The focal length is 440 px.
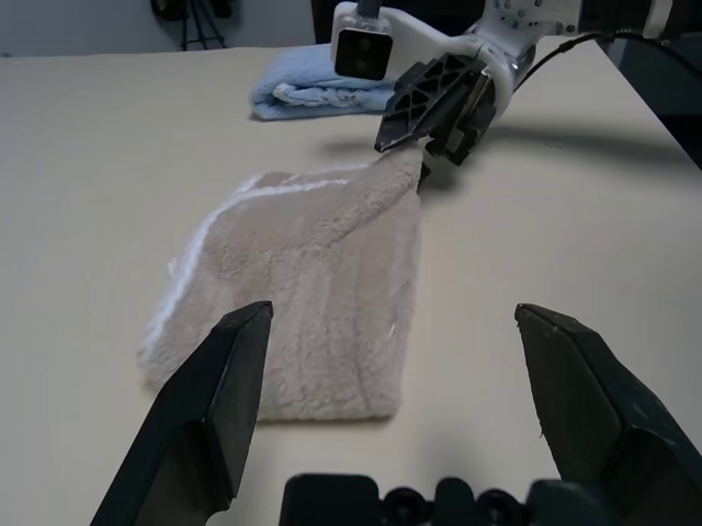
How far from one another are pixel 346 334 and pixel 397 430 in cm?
5.4

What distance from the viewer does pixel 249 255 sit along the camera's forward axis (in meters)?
0.26

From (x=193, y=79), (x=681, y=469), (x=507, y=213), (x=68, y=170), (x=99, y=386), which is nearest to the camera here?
(x=681, y=469)

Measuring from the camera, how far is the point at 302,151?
431 millimetres

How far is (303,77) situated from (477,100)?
0.808ft

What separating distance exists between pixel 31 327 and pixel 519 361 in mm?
288

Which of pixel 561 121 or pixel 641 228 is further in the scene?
pixel 561 121

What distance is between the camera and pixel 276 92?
48.8 cm

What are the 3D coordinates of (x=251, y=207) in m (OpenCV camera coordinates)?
(-0.066, -0.041, 0.292)

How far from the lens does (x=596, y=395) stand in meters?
0.08

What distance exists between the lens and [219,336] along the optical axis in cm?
9.5

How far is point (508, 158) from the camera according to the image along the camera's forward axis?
0.38m

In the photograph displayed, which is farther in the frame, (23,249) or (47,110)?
(47,110)

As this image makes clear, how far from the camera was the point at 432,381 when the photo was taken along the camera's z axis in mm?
213

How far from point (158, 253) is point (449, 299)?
0.21 meters

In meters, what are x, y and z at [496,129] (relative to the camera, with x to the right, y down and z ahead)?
(0.146, -0.138, 0.431)

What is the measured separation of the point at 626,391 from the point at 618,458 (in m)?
0.01

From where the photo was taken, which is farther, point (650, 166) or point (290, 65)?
point (290, 65)

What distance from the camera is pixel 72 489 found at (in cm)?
18.5

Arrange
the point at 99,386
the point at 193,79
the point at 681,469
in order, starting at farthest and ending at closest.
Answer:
the point at 193,79
the point at 99,386
the point at 681,469

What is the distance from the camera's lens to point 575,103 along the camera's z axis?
462 millimetres

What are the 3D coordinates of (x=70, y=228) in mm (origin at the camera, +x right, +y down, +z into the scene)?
(-230, -32, 354)

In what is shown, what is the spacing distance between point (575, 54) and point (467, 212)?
43.2 centimetres
